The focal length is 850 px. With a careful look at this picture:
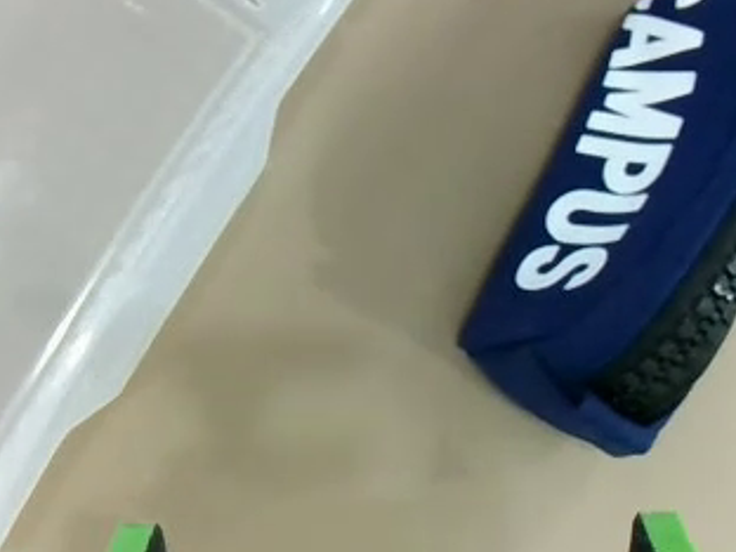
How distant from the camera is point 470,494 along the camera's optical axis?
31.3 centimetres

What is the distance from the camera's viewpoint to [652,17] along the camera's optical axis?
310 mm

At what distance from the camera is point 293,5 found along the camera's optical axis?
267 mm

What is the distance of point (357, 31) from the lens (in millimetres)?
308

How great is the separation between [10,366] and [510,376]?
16.8 centimetres

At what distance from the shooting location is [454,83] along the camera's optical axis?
0.319m

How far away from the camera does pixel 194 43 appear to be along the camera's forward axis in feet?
0.935

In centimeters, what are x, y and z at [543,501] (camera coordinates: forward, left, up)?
(32.3, -6.9, -8.8)

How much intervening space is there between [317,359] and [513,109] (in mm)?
123

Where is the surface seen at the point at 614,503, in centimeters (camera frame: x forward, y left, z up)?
(33.4, -10.1, -9.4)

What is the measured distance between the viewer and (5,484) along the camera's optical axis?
20.4 centimetres

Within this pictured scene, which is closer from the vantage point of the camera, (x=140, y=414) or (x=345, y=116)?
(x=140, y=414)

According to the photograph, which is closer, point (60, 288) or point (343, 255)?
point (60, 288)

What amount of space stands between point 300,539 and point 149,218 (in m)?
0.122

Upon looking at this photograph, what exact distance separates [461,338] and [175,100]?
5.19 inches

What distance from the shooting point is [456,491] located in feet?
1.022

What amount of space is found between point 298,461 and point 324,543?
0.032 meters

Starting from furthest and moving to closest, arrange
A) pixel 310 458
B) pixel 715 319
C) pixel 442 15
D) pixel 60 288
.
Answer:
pixel 442 15 > pixel 310 458 > pixel 60 288 > pixel 715 319

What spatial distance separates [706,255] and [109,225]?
0.188m

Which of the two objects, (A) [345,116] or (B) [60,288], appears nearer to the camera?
(B) [60,288]

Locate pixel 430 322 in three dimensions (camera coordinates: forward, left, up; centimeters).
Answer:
(31.2, -2.3, -1.7)

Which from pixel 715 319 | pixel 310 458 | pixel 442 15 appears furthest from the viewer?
pixel 442 15

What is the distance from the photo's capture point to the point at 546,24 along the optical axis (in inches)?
13.13
